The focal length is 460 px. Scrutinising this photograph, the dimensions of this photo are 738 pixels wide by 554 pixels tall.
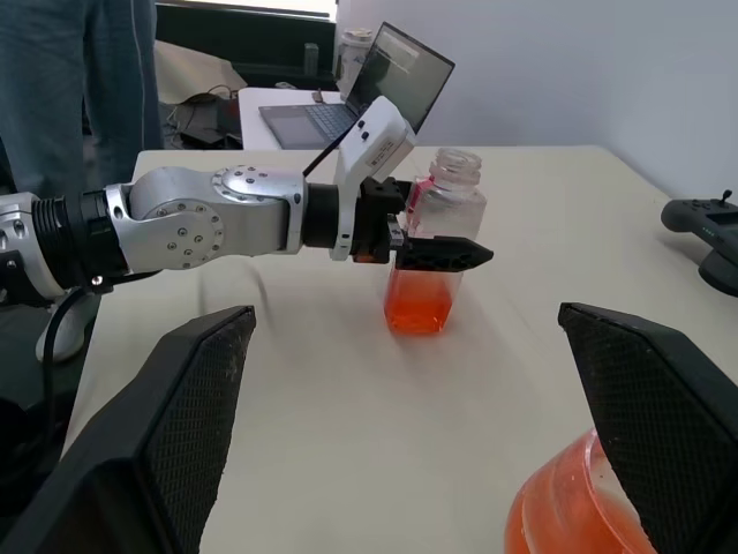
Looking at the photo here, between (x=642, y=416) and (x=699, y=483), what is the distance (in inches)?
0.53

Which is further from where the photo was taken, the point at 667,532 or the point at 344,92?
the point at 344,92

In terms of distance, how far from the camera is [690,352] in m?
0.072

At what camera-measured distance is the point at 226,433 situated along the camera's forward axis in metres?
0.083

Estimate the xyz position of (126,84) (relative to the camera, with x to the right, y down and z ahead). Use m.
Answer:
(-0.553, -0.447, 1.047)

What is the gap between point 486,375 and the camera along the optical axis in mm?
389

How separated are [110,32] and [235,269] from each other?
2.826 feet

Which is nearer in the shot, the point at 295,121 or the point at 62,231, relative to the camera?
the point at 62,231

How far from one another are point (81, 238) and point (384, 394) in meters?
0.239

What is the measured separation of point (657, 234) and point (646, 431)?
65.5cm

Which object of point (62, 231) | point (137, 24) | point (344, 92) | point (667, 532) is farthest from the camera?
point (344, 92)

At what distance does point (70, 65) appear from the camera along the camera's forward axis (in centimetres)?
94.5

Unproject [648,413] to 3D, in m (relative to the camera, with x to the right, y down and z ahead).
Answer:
(0.046, 0.022, 0.073)

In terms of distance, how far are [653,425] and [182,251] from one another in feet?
0.965

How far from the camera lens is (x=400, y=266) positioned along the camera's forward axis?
1.169ft

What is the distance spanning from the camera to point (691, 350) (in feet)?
0.238

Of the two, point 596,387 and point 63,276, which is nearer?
point 596,387

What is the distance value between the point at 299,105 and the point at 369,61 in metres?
0.213

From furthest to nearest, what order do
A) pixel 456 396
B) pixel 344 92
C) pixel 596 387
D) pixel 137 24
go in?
pixel 344 92 → pixel 137 24 → pixel 456 396 → pixel 596 387

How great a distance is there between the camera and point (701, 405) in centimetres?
6.2

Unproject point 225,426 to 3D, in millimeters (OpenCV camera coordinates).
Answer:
(-25, 27, 82)

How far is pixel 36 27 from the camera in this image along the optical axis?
88.5cm

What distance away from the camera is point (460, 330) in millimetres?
426
